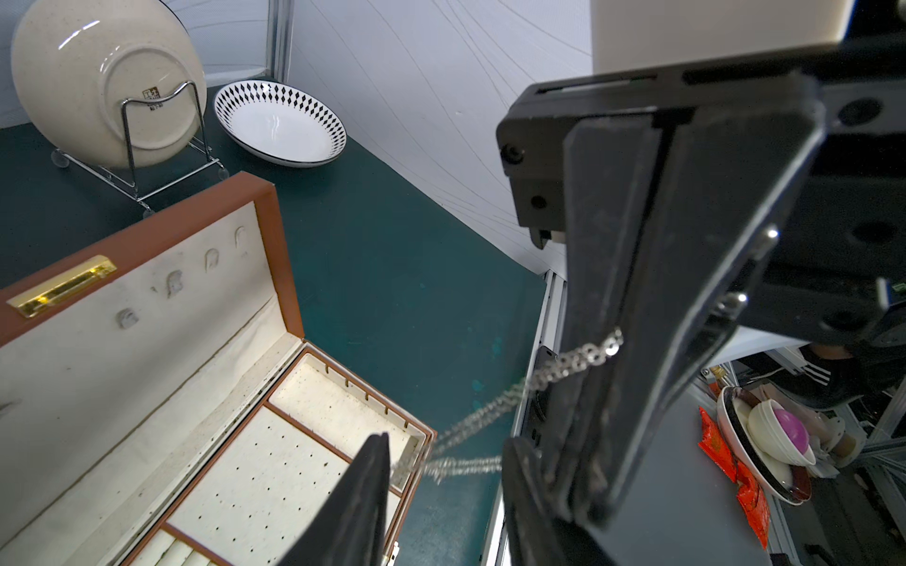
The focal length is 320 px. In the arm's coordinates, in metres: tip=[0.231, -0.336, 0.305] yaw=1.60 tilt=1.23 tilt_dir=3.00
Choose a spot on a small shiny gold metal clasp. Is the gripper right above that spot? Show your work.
Small shiny gold metal clasp: at (86, 278)
Where the gripper would land: (309, 535)
Gap right in the image ≈ -0.143 m
Gap up in the image ≈ 0.066 m
Image right, in the arm's axes = (cos(yaw), sin(yaw)) = (cos(1.60), sin(1.60)) = (-0.029, 1.000)
Image up, in the arm's axes = (-sin(yaw), cos(yaw)) = (-1.000, -0.029)
Move = gap right * image right + gap up * image up = -0.143 * (-0.029, 1.000) + 0.066 * (-1.000, -0.029) = (-0.062, -0.145) m
Target = tip + move = (0.231, -0.336) + (-0.062, -0.145) = (0.169, -0.481) m
Distance to move = sqrt((-0.062)^2 + (-0.145)^2) = 0.158 m
Lined up (within 0.02 m)? 0.158 >= 0.02, so no
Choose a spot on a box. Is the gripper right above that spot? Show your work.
Box: at (187, 427)
Where the gripper would land: (309, 535)
Gap right in the image ≈ -0.114 m
Gap up in the image ≈ 0.054 m
Image right, in the arm's axes = (cos(yaw), sin(yaw)) = (cos(1.60), sin(1.60)) = (-0.029, 1.000)
Image up, in the arm's axes = (-sin(yaw), cos(yaw)) = (-1.000, -0.029)
Move = gap right * image right + gap up * image up = -0.114 * (-0.029, 1.000) + 0.054 * (-1.000, -0.029) = (-0.051, -0.116) m
Target = tip + move = (0.231, -0.336) + (-0.051, -0.116) = (0.180, -0.452) m
Distance to move = sqrt((-0.051)^2 + (-0.116)^2) = 0.127 m
Lined up (within 0.02 m)? 0.127 >= 0.02, so no
